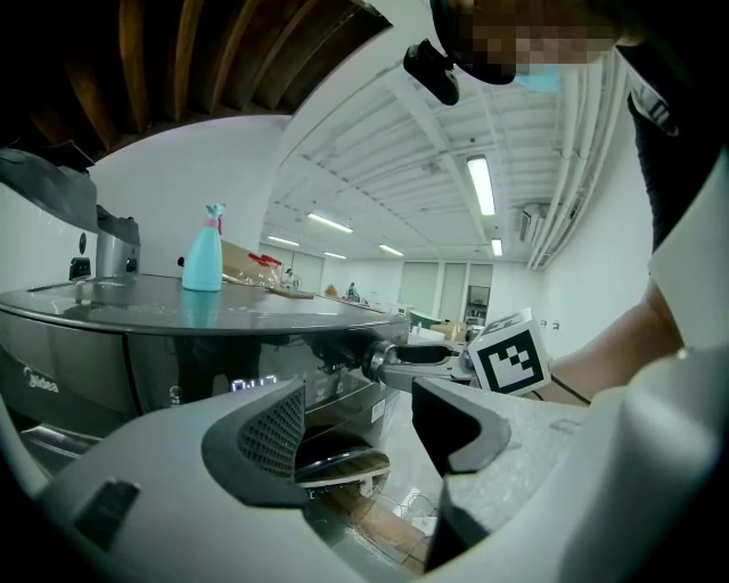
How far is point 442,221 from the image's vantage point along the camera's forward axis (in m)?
3.483

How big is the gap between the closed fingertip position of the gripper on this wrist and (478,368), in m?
0.099

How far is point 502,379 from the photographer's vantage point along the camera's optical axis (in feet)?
0.368

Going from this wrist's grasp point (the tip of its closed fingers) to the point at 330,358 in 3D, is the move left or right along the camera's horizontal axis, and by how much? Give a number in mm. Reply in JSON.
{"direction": "left", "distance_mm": 41}

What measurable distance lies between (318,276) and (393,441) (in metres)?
5.857

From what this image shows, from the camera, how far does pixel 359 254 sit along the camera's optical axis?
6.018m

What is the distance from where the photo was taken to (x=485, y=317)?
443.2cm

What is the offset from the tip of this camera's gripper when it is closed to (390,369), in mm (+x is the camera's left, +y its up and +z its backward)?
(-26, -44, -88)

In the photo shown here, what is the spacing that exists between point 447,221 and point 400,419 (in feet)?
12.383

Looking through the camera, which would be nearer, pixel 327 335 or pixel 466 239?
pixel 327 335

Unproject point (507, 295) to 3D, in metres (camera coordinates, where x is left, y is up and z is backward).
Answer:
(-4.194, -0.142, -4.052)

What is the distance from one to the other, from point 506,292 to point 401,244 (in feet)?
11.496

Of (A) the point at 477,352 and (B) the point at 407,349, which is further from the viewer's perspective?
(B) the point at 407,349

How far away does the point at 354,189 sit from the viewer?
9.555 ft

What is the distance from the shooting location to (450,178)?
2.051 metres

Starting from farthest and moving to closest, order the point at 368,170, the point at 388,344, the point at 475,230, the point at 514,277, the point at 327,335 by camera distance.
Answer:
the point at 514,277
the point at 475,230
the point at 368,170
the point at 388,344
the point at 327,335

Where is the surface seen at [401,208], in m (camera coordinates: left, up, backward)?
(-0.843, 1.759, -3.406)

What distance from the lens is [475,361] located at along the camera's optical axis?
130 millimetres

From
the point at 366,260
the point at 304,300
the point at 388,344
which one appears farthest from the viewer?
the point at 366,260

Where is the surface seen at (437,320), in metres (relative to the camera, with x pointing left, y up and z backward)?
(-2.386, -0.947, -5.068)

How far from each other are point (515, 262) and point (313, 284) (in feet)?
22.160

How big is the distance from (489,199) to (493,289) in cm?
356.5

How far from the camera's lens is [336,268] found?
6.637 meters

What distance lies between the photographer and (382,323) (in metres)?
0.248

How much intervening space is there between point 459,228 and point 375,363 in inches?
172.73

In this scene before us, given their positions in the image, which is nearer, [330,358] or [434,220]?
[330,358]

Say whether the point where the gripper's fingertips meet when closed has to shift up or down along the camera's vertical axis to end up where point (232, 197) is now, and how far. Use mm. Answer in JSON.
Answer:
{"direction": "up", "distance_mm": 875}
